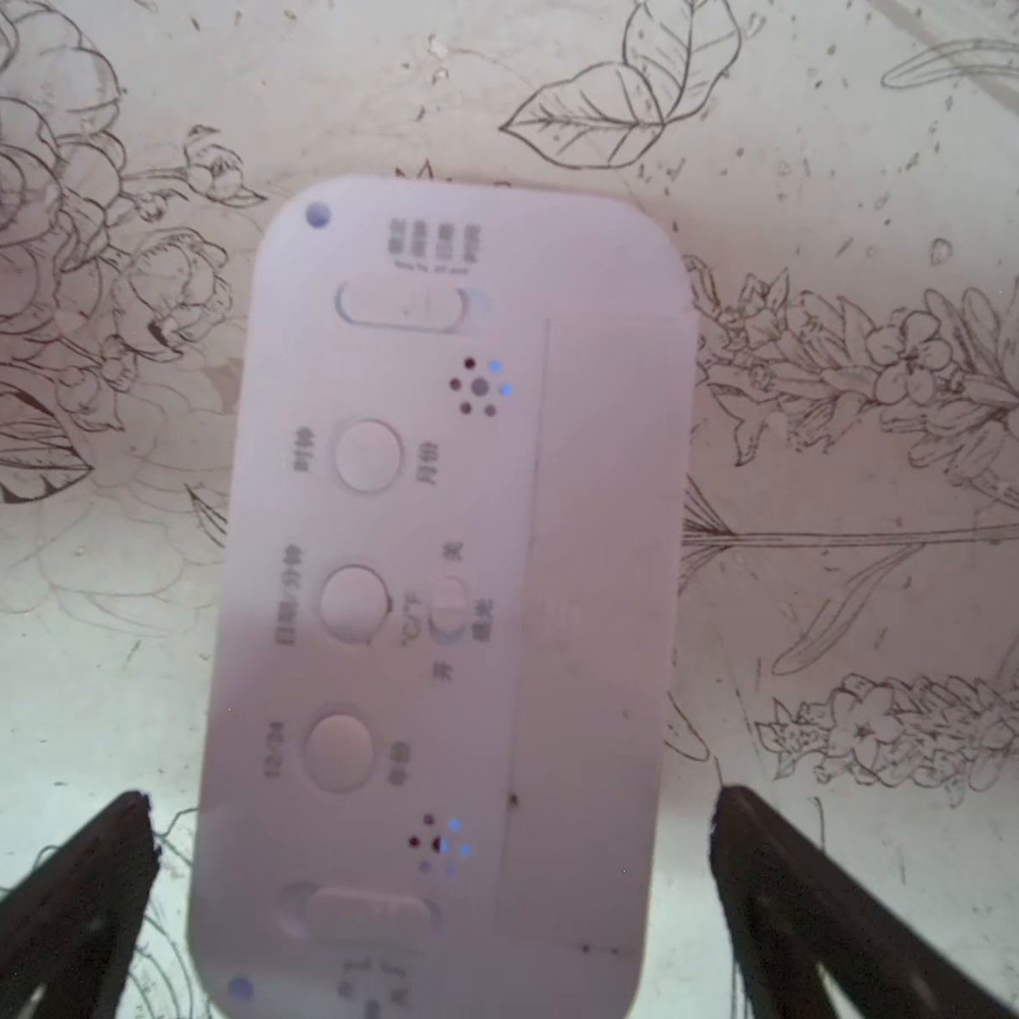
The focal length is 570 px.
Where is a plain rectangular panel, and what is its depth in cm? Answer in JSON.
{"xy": [601, 573], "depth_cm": 9.6}
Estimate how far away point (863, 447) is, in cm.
14.2
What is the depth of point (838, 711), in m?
0.140
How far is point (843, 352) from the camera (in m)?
0.143
